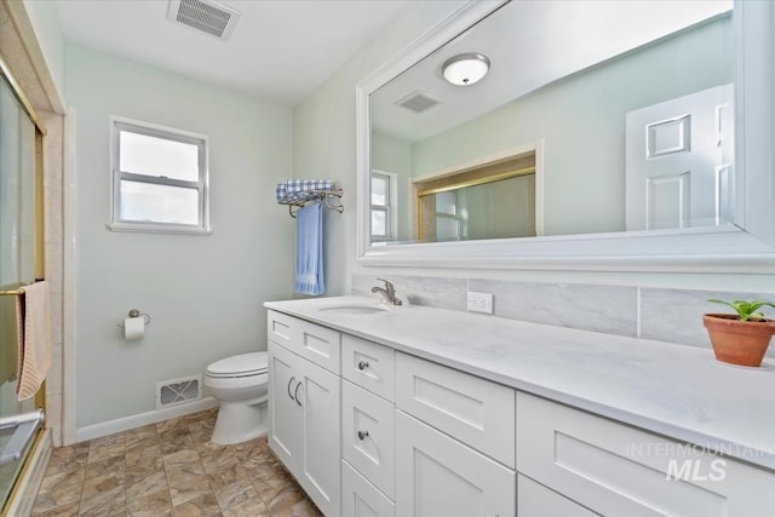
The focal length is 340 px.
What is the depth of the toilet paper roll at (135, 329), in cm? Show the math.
Edges: (134, 317), (134, 339)
Physical size: about 13.9 cm
Apparent size = 339 - 317 = 22 px
Distance from the camera = focal length * physical size / apparent size = 340 * 13.9 / 22 = 214.8 cm
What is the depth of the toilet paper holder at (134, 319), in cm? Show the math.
Edges: (122, 321), (149, 321)
Physical size: about 17.3 cm
Apparent size = 149 - 122 = 27 px
Distance from the camera = focal length * physical size / apparent size = 340 * 17.3 / 27 = 217.9 cm
